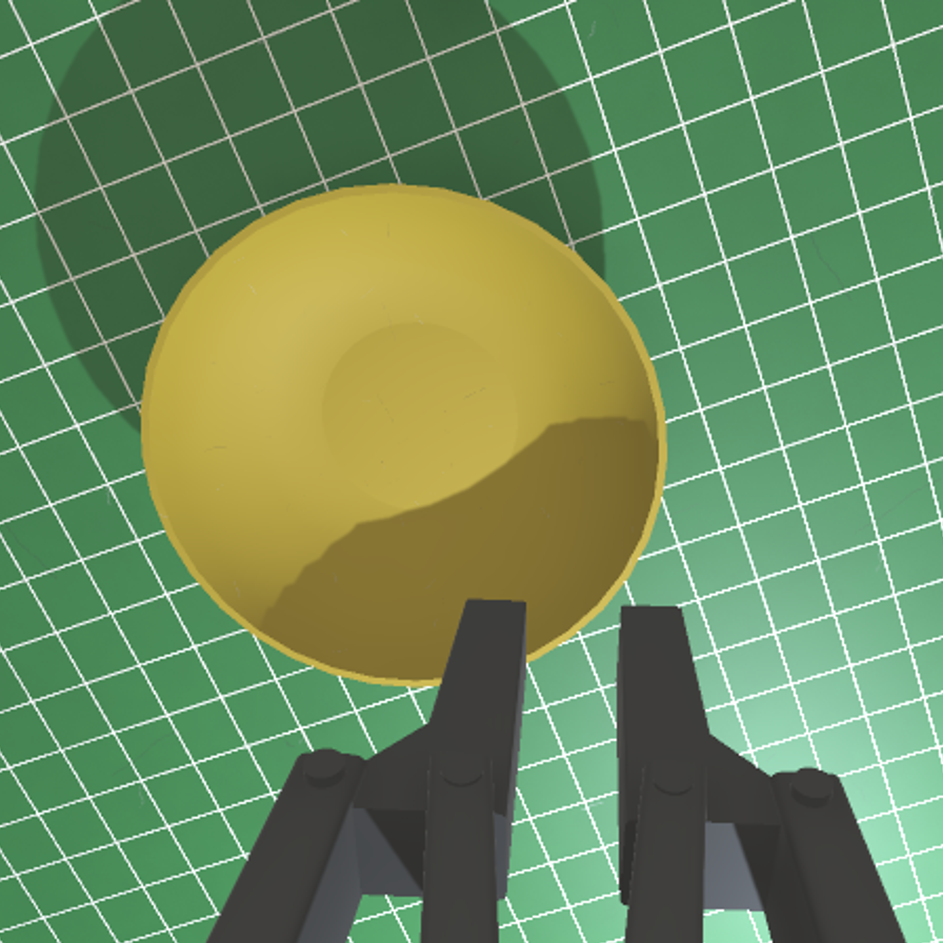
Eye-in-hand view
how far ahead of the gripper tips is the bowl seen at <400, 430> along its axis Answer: around 28.4 cm
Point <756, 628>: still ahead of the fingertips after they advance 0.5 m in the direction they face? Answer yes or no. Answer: no
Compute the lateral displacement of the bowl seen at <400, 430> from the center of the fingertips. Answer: 7.6 cm to the left
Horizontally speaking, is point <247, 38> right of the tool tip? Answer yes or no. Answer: no
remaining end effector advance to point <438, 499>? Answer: around 27.9 cm
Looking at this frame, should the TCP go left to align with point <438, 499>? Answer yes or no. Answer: yes
